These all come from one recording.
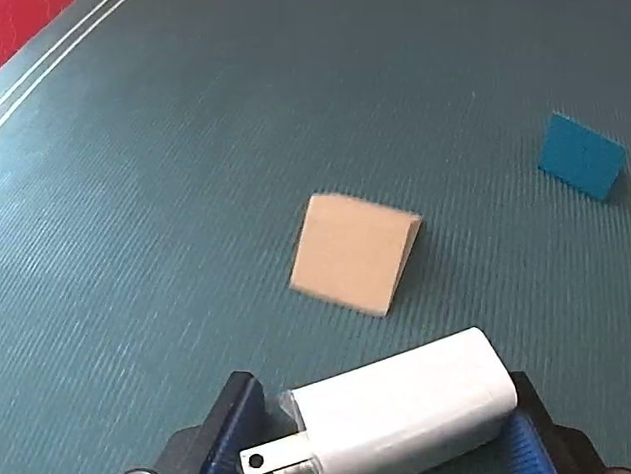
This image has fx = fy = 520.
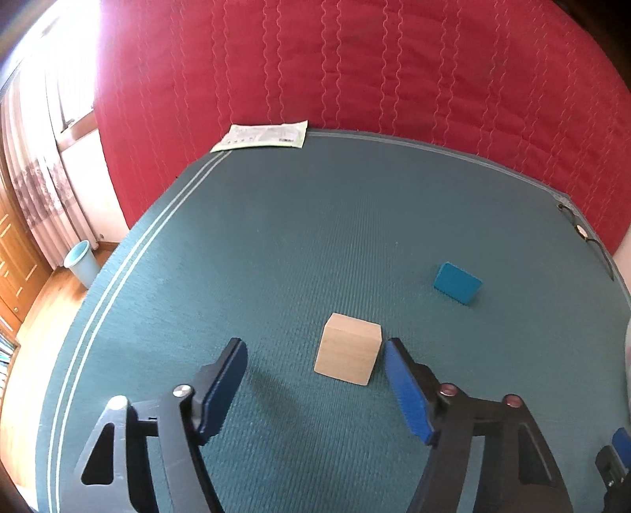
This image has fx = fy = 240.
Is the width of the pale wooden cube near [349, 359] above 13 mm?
Yes.
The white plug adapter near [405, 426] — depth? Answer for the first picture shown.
90 mm.
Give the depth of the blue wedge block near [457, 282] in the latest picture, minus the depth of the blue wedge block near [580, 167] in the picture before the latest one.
-30 mm.
